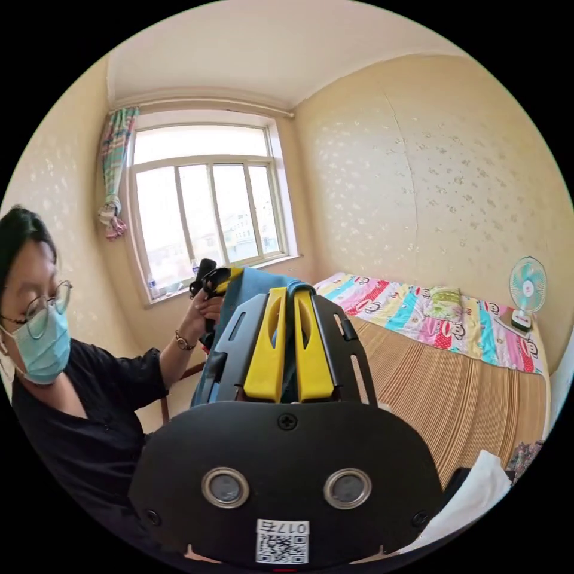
Does the surface at 218,226 or the surface at 173,300 sit farther from the camera?
=> surface at 218,226
Along the viewing direction, how far away is the surface at 256,227? (Unit: m) A rough figure will do.
=> 2.4
the surface at 376,226 or the surface at 381,384 nearer to camera
=> surface at 381,384
Report the depth value at the surface at 142,298. (Unit: m) A rough figure will do.
=> 1.5
Find the distance between the surface at 142,298 and the surface at 173,300. (Unit: m) A rough figure will do.
=> 0.4
